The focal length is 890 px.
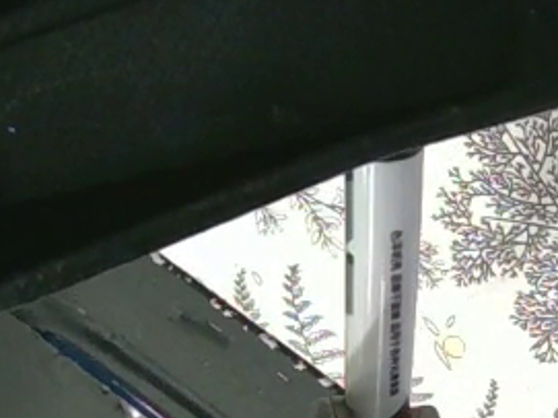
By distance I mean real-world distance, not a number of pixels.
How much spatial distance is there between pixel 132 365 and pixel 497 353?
13.8 cm

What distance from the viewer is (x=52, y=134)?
92 millimetres

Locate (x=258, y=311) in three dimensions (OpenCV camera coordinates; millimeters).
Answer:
(-6, 34, 294)

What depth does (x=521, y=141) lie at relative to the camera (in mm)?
234

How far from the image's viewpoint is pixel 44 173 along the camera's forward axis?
0.311 ft

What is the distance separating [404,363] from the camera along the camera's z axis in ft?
0.412

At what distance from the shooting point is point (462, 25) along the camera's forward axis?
8.8 cm

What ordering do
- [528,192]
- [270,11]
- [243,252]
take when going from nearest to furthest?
[270,11] → [528,192] → [243,252]

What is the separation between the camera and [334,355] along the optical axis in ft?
0.937

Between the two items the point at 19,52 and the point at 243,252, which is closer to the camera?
the point at 19,52

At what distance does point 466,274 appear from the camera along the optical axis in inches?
10.00

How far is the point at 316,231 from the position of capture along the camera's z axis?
0.899 feet

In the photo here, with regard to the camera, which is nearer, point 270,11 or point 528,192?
point 270,11

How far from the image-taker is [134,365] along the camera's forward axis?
329mm

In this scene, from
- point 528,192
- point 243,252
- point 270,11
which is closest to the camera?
point 270,11

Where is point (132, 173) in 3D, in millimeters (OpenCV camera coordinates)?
(-15, -3, 95)

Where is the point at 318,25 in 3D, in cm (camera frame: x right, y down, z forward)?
(0.4, -1.7, 8.8)

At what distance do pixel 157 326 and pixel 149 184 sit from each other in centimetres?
22.9

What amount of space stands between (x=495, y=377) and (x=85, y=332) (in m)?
0.154

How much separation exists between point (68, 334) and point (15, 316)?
23mm

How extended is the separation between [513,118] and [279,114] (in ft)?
0.082
